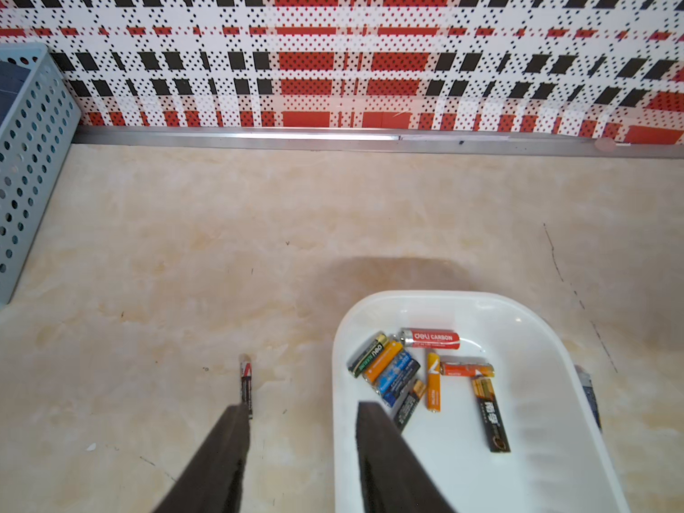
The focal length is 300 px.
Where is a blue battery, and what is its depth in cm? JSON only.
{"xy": [396, 367], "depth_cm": 26.1}
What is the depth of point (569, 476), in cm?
20.4
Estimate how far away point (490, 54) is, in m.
0.371
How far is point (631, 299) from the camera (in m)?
0.303
